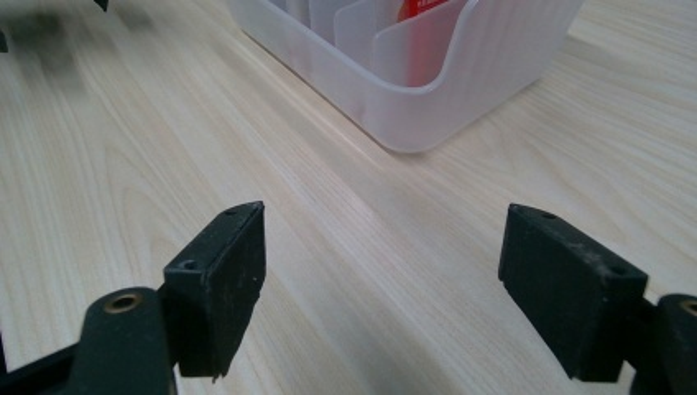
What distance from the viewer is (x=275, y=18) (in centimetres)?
21.2

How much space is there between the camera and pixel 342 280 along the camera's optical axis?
159 mm

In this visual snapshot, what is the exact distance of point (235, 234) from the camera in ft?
0.258

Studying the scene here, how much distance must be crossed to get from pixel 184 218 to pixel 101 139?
96 millimetres

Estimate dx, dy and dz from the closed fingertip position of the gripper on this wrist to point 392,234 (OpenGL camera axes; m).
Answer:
(0.012, -0.009, -0.059)

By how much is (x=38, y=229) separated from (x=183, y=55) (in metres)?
0.160

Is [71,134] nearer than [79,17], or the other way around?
[71,134]

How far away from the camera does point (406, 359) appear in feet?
0.454

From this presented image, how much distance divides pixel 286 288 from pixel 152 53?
0.771 ft

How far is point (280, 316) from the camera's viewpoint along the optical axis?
0.497ft

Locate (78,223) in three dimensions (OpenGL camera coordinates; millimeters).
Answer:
(-143, -13, -188)

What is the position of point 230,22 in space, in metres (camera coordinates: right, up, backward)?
(-0.099, 0.150, -0.301)

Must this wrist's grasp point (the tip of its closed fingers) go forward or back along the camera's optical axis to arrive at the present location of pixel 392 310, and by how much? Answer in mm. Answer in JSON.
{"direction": "forward", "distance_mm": 38}

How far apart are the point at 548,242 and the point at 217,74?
0.811ft

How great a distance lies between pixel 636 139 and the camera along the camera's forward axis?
19.7cm

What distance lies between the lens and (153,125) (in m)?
0.230

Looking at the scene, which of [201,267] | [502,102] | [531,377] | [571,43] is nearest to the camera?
[201,267]

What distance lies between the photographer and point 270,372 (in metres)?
0.139

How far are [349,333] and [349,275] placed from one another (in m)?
0.025

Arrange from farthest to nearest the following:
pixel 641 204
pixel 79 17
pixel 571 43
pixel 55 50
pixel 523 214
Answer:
1. pixel 79 17
2. pixel 55 50
3. pixel 571 43
4. pixel 641 204
5. pixel 523 214

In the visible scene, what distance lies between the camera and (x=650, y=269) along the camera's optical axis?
15.3 cm

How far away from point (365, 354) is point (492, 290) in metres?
0.060

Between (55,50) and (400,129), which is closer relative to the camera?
(400,129)

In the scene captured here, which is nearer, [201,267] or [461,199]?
[201,267]

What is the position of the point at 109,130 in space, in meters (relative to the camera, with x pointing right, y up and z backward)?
(-0.154, 0.044, -0.230)

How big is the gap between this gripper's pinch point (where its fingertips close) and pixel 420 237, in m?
0.063

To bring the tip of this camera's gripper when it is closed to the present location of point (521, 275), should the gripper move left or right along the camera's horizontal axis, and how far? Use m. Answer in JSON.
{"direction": "right", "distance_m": 0.035}
